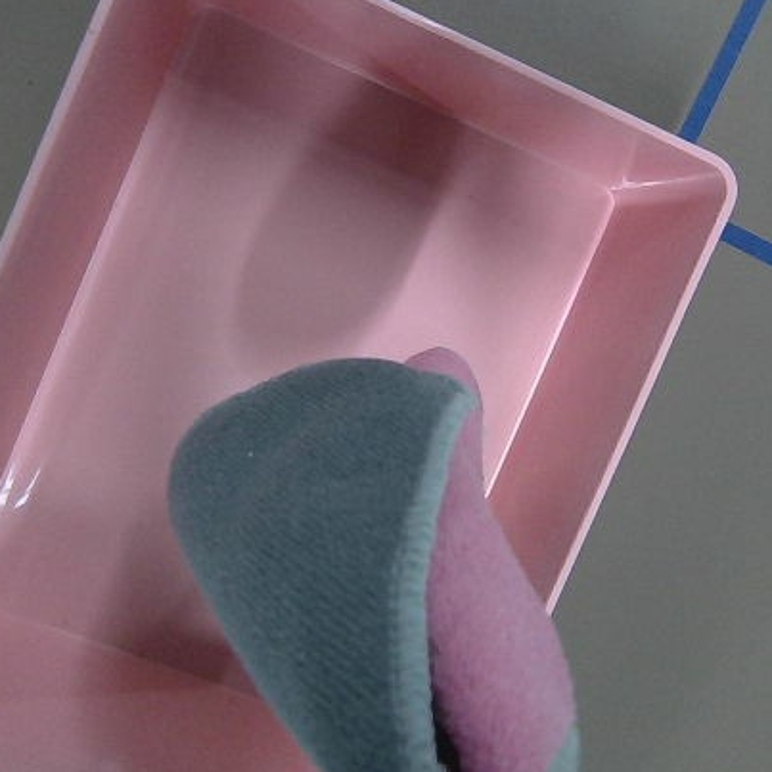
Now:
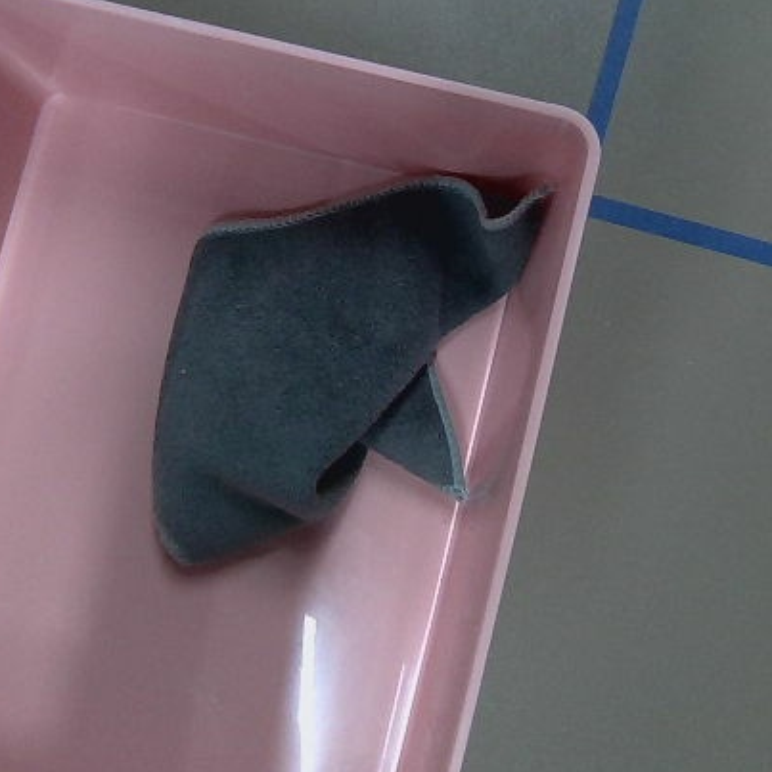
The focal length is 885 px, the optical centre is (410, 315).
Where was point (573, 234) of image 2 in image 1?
[700, 261]
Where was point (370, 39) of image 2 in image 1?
[508, 10]
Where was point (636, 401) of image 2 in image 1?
[669, 376]
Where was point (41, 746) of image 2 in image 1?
[122, 589]
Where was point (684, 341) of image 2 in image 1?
[718, 333]
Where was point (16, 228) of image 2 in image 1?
[153, 130]
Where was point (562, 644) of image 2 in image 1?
[569, 560]
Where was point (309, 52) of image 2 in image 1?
[508, 60]
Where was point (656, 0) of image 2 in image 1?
[763, 28]
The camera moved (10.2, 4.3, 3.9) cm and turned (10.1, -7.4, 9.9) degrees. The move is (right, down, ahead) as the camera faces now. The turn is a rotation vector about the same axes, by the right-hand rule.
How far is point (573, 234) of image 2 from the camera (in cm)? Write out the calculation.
In image 1: (700, 261)
Lens distortion: small
Corrected for the turn = (700, 261) rotated by (-10.1, 7.4, -9.9) degrees = (832, 356)
Parallax in x = 832 - 573 = 259 px
Pixels from centre = 832 - 410 = 422 px
Depth = (focal length · move right - pixels from centre · move ahead) / parallax = (885 · 10.2 - 422 · 3.9) / 259 = (9027 - 1645.8) / 259 = 7381.2 / 259 = 28.5 cm
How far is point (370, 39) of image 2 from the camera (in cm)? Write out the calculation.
In image 1: (508, 10)
Lens distortion: small
Corrected for the turn = (508, 10) rotated by (-10.1, 7.4, -9.9) degrees = (579, 150)
Parallax in x = 579 - 370 = 209 px
Pixels from centre = 579 - 410 = 169 px
Depth = (focal length · move right - pixels from centre · move ahead) / parallax = (885 · 10.2 - 169 · 3.9) / 209 = (9027 - 659.1) / 209 = 8367.9 / 209 = 40.0 cm
